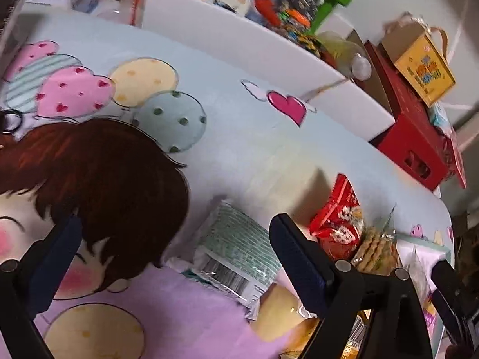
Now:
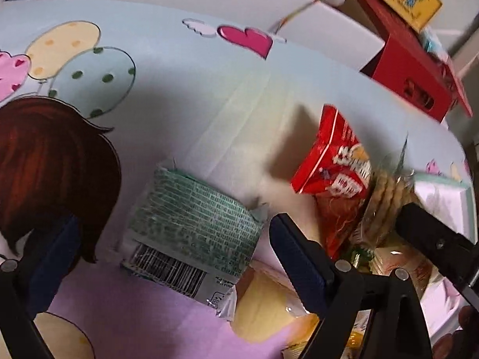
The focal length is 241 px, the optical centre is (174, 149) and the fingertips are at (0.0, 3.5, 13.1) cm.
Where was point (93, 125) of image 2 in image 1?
[170, 159]
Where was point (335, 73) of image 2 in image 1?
[349, 145]
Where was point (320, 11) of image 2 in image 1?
[347, 89]
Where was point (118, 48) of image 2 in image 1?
[192, 96]
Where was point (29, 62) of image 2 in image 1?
[113, 87]
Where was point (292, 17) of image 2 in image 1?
[324, 89]
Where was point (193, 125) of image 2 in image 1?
[245, 174]
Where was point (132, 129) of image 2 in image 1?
[201, 169]
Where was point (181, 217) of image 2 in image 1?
[237, 241]
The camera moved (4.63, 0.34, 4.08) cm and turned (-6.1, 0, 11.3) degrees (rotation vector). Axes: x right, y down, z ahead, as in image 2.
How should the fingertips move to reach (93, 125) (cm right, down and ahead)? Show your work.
In image 1: (170, 159)
Lens distortion: small
With the camera's turn undone = (170, 159) rotated by (6.1, 0, -11.3) degrees = (170, 134)
Shift in x = 170 − 93 = 77 px
Pixels from centre = 170 − 174 = -4 px
Depth = (focal length × move right − pixels from centre × move ahead) ÷ shift = (241 × 4.63 − (-4) × 4.08) ÷ 77 = (1115.83 − (-16.32)) ÷ 77 = 1132.15 ÷ 77 = 14.7 cm
Right of the camera ≈ -5.2 cm
Down from the camera ≈ -1.5 cm
Offset = (right, down, depth) − fingertips = (-5.2, -1.5, 14.7) − (0.0, 3.5, 13.1) = (-5.2, -5.0, 1.6) cm
If I closed now, would that point be between the fingertips? no
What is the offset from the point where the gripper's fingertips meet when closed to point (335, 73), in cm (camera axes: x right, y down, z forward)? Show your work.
In image 1: (349, 145)
Lens distortion: too large to triangulate
Estimated depth ≈ 20.8 cm
Right of the camera ≈ 17.3 cm
Down from the camera ≈ -8.1 cm
Offset = (right, down, depth) − fingertips = (17.3, -8.1, 20.8) − (0.0, 3.5, 13.1) = (17.3, -11.6, 7.7) cm
If I closed now, would that point be between the fingertips? no
